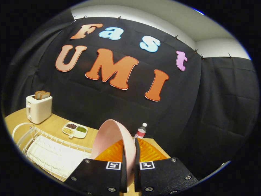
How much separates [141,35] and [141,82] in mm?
557

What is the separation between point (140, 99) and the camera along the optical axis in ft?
2.288

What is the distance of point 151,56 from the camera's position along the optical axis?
0.687 m

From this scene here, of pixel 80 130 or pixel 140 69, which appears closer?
pixel 80 130

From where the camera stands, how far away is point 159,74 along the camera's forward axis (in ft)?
2.336

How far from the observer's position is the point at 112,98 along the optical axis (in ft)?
2.157

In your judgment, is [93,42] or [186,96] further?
[186,96]

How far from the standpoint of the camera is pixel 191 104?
2.574ft

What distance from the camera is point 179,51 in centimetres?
73.9

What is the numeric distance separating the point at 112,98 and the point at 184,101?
2.250 feet

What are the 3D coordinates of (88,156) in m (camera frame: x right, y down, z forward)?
(-0.193, 0.300, 0.283)

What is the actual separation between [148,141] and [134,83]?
55.3cm

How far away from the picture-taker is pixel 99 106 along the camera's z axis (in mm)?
646

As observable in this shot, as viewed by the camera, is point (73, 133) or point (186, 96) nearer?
point (73, 133)

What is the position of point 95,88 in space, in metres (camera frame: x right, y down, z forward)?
(-0.265, -0.083, 0.629)

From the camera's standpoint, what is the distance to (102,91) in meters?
0.641

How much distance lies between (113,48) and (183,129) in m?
1.120
